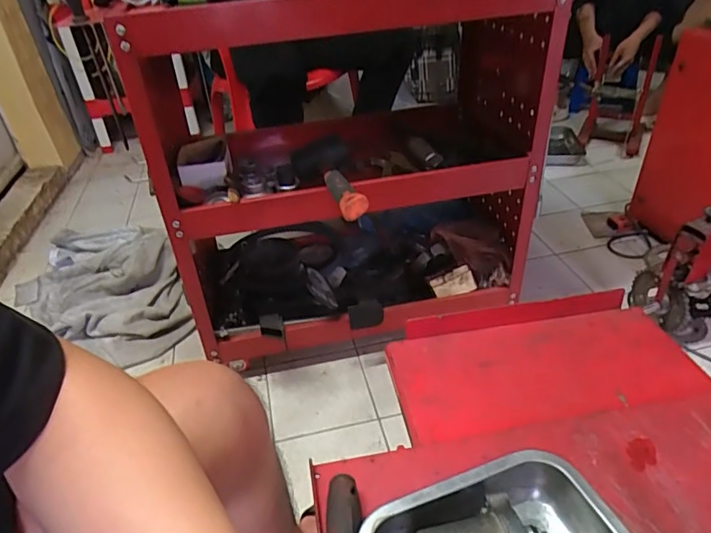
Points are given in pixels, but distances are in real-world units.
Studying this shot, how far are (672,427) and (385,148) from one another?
757mm

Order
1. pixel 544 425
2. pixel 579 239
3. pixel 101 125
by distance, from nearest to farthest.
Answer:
pixel 544 425 < pixel 579 239 < pixel 101 125

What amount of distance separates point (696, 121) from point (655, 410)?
40.56 inches

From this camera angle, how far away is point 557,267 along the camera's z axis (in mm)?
1387

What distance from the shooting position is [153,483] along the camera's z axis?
0.895 ft

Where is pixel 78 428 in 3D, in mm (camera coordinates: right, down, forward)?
(-157, 92, 287)

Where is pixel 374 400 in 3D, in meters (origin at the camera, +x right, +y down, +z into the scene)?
(0.039, 0.264, 1.003)

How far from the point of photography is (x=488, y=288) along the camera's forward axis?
1097 millimetres

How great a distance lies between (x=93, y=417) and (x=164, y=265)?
1059 millimetres

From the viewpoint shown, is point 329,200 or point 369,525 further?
point 329,200

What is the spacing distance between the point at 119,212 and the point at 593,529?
1.73 meters

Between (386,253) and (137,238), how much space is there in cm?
69.0

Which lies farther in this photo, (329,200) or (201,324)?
(201,324)

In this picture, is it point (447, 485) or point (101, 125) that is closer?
point (447, 485)

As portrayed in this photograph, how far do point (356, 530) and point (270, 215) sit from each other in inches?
21.26

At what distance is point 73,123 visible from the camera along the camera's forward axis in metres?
2.06

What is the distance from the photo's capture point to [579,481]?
0.45m

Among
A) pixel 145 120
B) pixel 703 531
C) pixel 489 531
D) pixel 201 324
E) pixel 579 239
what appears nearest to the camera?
pixel 489 531

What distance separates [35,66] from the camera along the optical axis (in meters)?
1.83

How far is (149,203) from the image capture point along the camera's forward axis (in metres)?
1.75

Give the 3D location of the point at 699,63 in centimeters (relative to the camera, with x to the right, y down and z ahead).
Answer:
(76.4, -45.0, 112.5)

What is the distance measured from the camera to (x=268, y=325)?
0.99 metres

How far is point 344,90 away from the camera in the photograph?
1.94 meters
